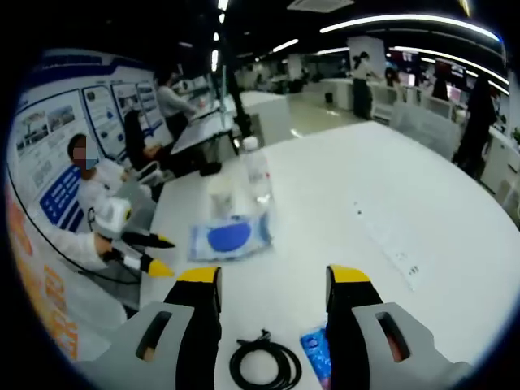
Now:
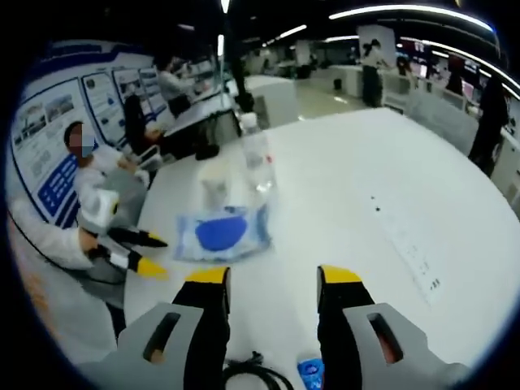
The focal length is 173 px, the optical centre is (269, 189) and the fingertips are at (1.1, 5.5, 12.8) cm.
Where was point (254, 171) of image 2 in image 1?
[256, 185]
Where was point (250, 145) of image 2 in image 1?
[251, 163]
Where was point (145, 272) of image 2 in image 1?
[156, 273]
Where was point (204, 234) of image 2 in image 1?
[214, 238]
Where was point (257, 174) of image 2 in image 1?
[258, 187]
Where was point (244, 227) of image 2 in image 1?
[249, 232]
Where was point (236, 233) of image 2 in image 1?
[243, 237]
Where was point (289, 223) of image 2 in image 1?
[286, 227]
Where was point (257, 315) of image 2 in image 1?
[263, 303]
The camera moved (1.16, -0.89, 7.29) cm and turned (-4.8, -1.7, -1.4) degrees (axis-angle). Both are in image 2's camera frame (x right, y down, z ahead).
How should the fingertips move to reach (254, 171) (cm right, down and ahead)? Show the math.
Match in image 1: (256, 185)
Lens distortion: small
Corrected for the turn = (256, 185) rotated by (4.8, 1.7, 1.4) degrees = (261, 170)
Parallax in x = 261 − 254 = 7 px, too small to triangulate
Depth ≈ 36.2 cm
Right of the camera ≈ -3.1 cm
Down from the camera ≈ -4.0 cm
Offset = (right, down, depth) − fingertips = (-3.1, -4.0, 36.2) − (1.1, 5.5, 12.8) = (-4.2, -9.5, 23.4) cm
Between the fingers? no
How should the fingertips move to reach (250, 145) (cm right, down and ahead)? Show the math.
Match in image 1: (251, 163)
Lens distortion: small
Corrected for the turn = (251, 163) rotated by (4.8, 1.7, 1.4) degrees = (257, 148)
Parallax in x = 257 − 250 = 7 px, too small to triangulate
Depth ≈ 32.4 cm
Right of the camera ≈ -3.6 cm
Down from the camera ≈ -8.5 cm
Offset = (right, down, depth) − fingertips = (-3.6, -8.5, 32.4) − (1.1, 5.5, 12.8) = (-4.7, -14.0, 19.6) cm
Between the fingers? no
